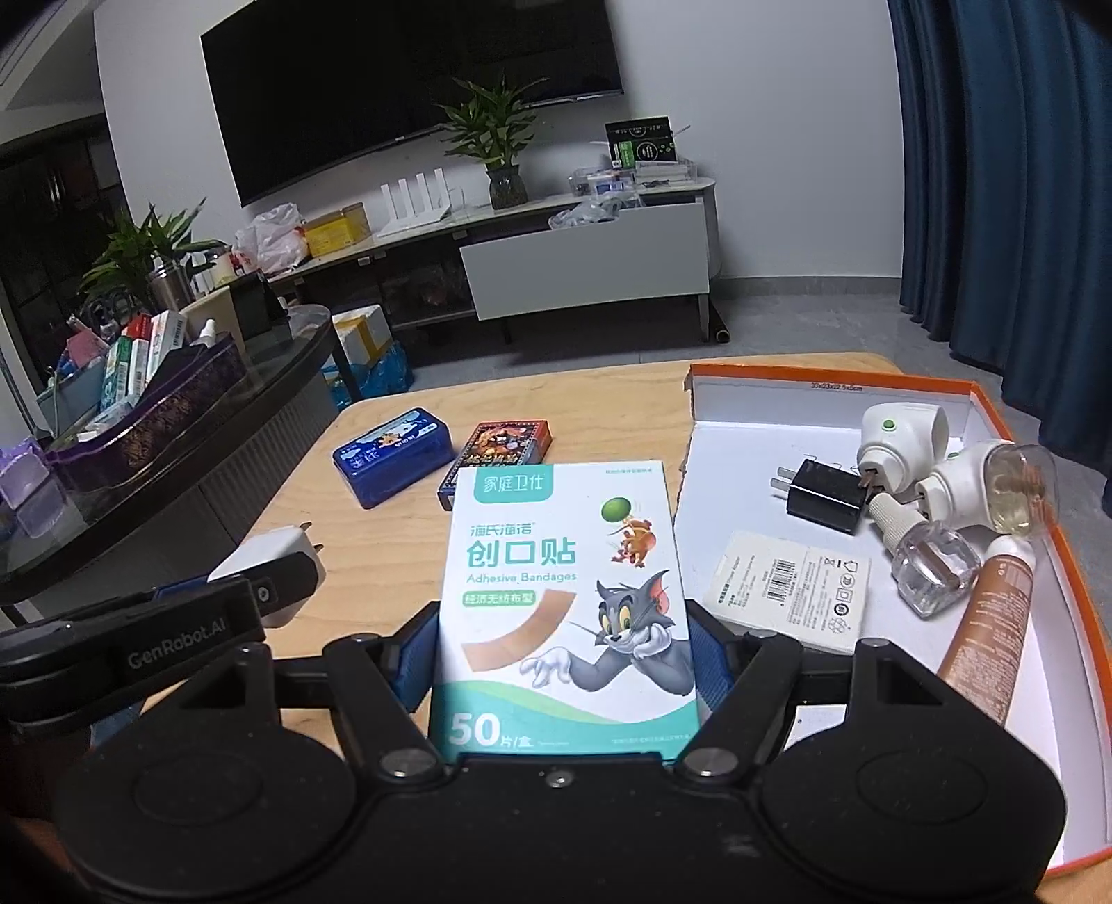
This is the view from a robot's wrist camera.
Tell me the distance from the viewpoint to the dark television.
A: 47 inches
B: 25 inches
A
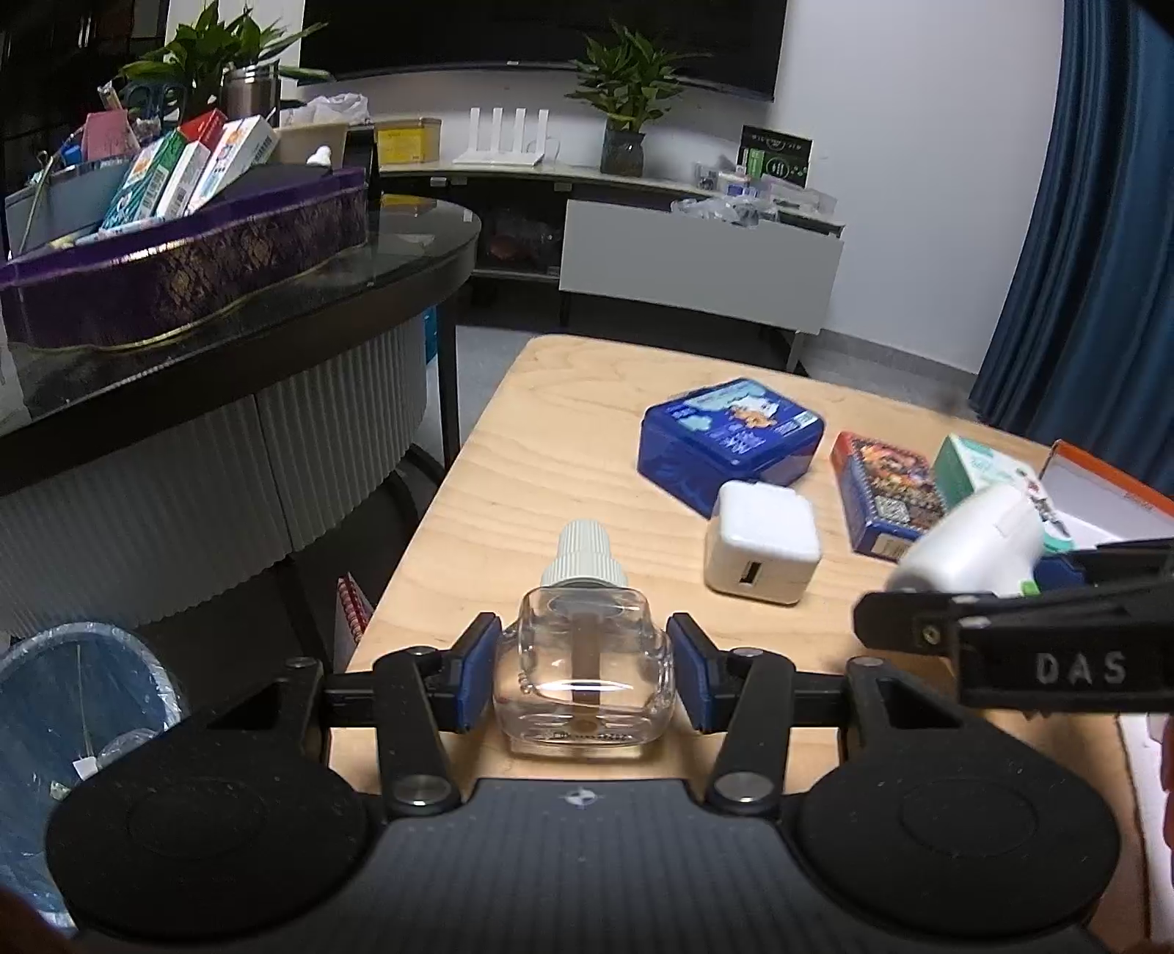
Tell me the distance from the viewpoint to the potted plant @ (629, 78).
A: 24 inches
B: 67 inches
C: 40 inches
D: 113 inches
C
